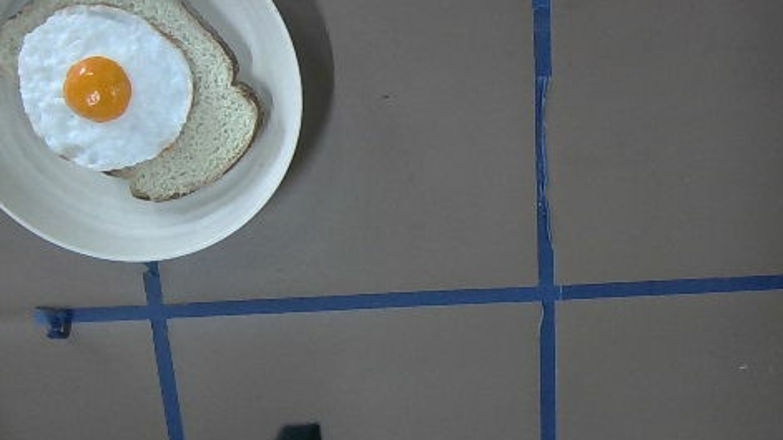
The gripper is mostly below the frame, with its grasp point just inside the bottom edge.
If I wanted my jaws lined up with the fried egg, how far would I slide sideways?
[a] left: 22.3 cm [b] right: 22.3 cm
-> a
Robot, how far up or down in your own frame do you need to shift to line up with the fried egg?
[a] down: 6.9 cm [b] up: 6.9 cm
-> b
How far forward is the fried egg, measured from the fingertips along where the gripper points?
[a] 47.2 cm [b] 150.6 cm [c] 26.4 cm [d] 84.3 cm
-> c
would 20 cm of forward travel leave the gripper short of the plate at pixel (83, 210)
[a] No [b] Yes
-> b
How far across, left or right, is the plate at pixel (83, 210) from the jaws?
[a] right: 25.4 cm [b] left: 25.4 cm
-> b
